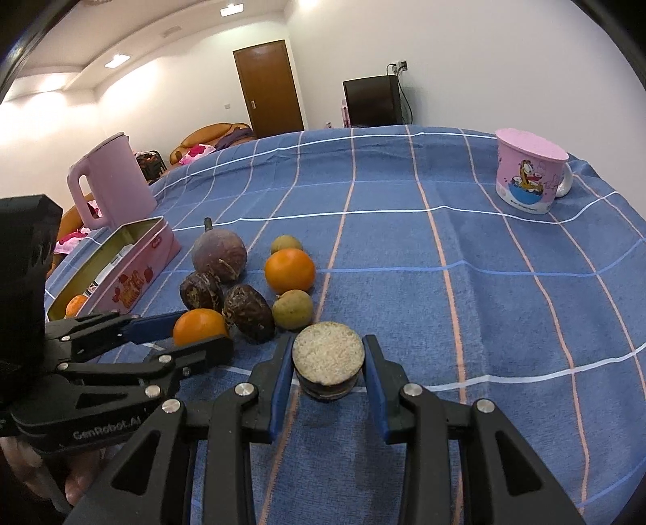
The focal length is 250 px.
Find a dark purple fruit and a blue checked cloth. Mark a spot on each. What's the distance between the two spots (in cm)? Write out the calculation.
Dark purple fruit: at (247, 310), depth ≈ 14.5 cm
Blue checked cloth: at (489, 299), depth ≈ 14.5 cm
Gap in the image plane ≈ 16.2 cm
Depth gap = 14.5 - 14.5 = 0.0 cm
Straight-line distance = √(gap in the image plane² + depth gap²) = √(16.2² + 0.0²) = 16.2 cm
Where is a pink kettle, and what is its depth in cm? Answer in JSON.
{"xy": [128, 204], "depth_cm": 39.7}
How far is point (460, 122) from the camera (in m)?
0.957
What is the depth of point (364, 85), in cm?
137.6
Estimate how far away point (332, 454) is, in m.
0.097
